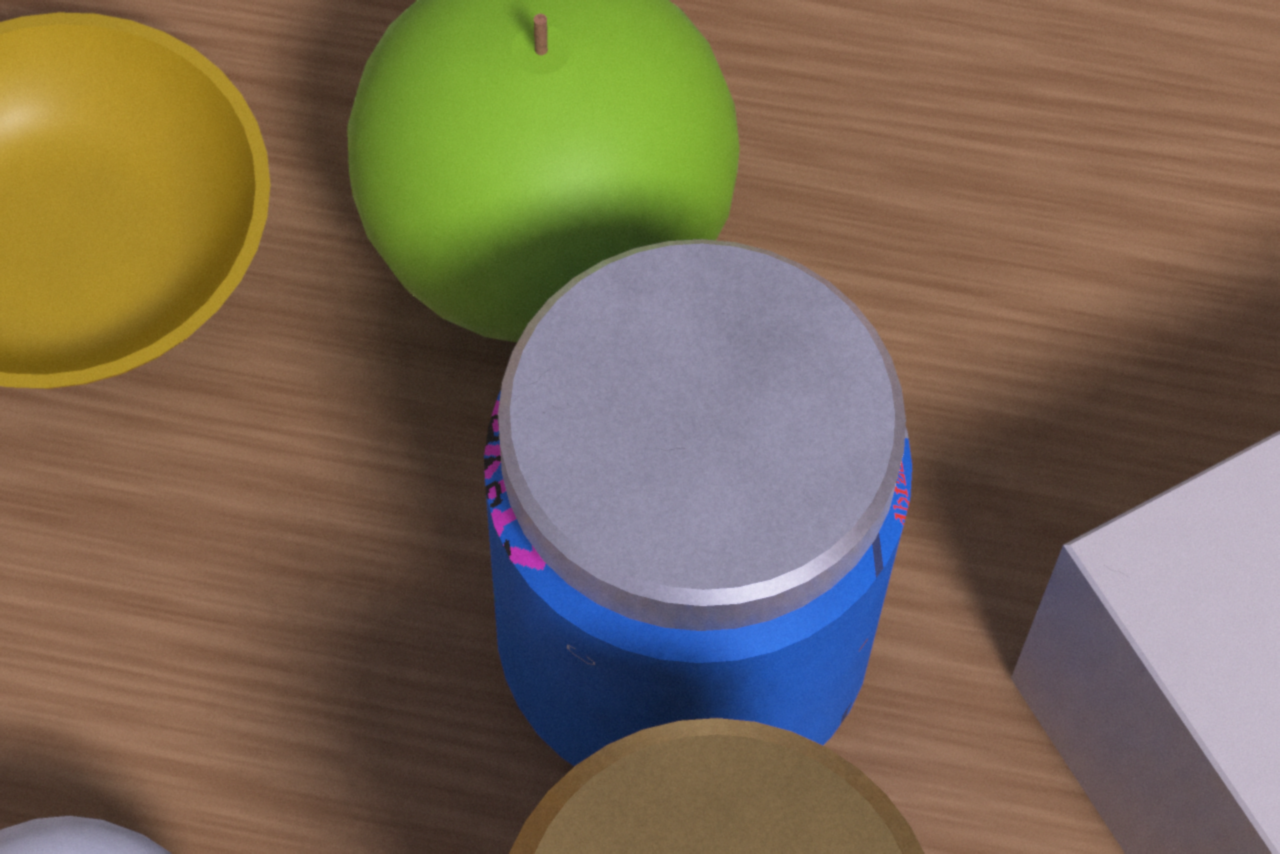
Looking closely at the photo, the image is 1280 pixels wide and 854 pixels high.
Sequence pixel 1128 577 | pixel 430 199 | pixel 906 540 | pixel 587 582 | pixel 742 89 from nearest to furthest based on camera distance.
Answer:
1. pixel 587 582
2. pixel 1128 577
3. pixel 430 199
4. pixel 906 540
5. pixel 742 89

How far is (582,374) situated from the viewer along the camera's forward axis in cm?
46.3

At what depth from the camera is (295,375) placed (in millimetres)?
574

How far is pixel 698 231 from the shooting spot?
540 millimetres

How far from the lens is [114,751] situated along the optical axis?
537mm

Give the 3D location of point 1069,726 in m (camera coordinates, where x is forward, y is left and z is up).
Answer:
(0.527, -0.082, -0.057)

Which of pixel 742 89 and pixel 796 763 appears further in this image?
pixel 742 89

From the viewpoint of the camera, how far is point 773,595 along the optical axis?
0.448 meters

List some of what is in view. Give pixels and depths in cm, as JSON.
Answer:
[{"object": "jar", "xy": [693, 497], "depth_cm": 45.3}]

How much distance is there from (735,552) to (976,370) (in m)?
0.143

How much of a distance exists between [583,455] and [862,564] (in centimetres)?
5.2

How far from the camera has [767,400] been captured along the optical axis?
1.513 ft

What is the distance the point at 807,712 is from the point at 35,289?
191mm

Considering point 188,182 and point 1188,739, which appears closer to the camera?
point 1188,739

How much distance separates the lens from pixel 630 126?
0.522m

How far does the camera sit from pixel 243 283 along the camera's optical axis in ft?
1.912

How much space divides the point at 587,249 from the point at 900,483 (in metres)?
0.086

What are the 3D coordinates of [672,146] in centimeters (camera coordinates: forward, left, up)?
(52.7, -0.6, 5.4)
